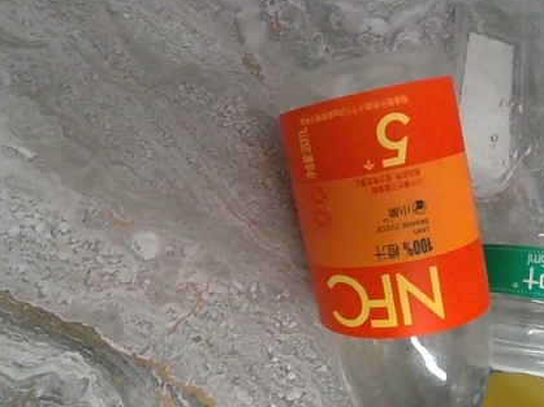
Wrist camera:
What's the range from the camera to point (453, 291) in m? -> 0.160
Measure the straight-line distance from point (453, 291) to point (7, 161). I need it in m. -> 0.150
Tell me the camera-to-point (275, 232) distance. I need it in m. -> 0.202
